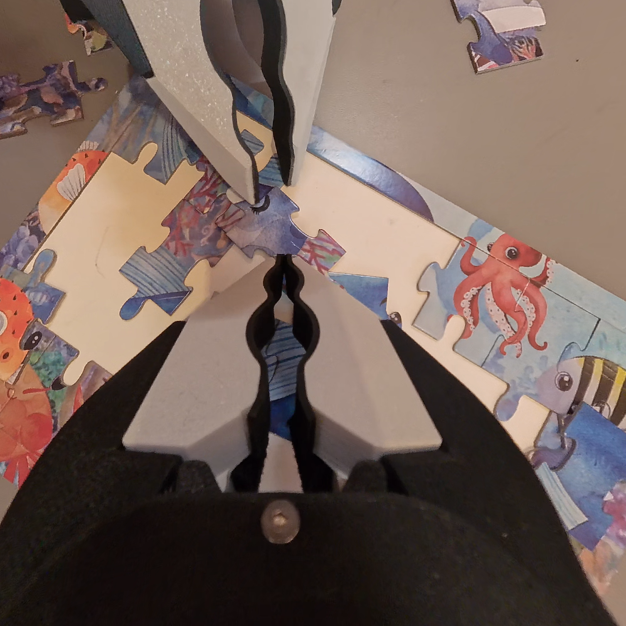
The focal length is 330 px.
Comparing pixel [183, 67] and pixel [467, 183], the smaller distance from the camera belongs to pixel [183, 67].
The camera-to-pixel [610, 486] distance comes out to 16 cm.
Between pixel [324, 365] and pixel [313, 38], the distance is 11 cm.
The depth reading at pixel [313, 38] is 11 cm.
